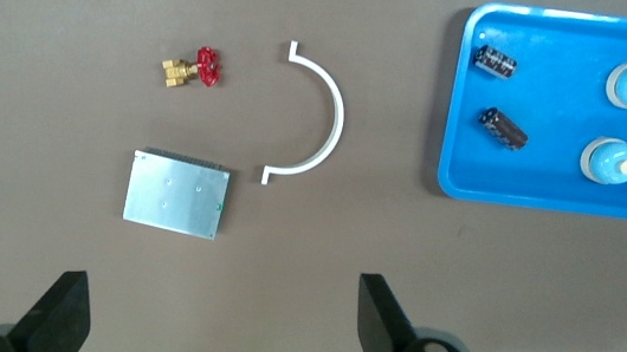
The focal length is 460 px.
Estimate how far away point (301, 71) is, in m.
0.630
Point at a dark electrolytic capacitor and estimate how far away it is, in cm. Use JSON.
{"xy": [499, 125], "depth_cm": 61.1}
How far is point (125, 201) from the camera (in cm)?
62.5
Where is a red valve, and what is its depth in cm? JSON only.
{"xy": [207, 64], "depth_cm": 58.8}
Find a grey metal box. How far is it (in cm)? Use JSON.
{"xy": [175, 191], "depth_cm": 62.1}
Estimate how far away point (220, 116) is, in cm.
64.2
